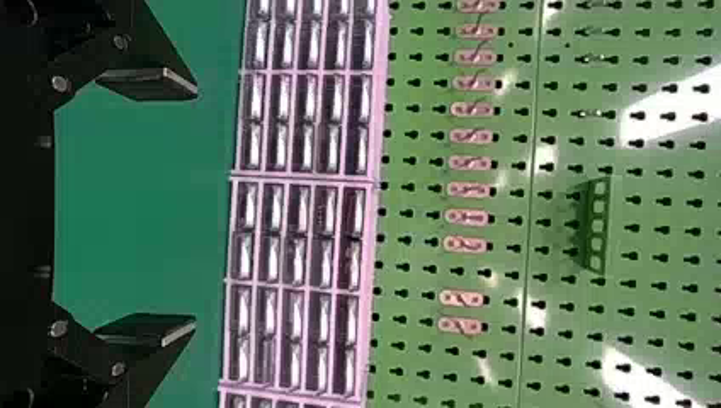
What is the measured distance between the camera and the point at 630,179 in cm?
64.3

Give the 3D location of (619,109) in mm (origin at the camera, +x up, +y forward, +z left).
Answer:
(174, 647, -459)

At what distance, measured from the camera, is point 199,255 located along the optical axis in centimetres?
51.0

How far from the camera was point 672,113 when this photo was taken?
2.088 feet

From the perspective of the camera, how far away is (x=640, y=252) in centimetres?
63.8

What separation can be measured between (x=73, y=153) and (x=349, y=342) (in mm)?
406

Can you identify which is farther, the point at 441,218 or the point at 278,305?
the point at 441,218

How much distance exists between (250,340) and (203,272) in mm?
132

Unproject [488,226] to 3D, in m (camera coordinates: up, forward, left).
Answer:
(-0.036, 0.672, -0.232)

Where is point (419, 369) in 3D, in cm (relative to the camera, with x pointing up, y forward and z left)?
(-30.2, 68.1, -10.6)

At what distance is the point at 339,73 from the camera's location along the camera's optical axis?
0.557m

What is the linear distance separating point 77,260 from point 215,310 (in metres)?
0.246

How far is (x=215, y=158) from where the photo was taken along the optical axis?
0.534m

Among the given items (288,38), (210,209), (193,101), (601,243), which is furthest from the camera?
(601,243)

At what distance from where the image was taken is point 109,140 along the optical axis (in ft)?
1.175

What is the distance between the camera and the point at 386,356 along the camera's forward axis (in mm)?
691

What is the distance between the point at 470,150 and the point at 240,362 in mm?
532

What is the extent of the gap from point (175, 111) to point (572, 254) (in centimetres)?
68.2

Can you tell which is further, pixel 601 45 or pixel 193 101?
pixel 601 45

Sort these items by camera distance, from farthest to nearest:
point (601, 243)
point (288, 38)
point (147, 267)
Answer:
point (601, 243), point (288, 38), point (147, 267)

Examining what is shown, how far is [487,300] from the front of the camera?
0.693m

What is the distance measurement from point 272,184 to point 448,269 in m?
0.351

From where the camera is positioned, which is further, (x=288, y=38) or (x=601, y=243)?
(x=601, y=243)
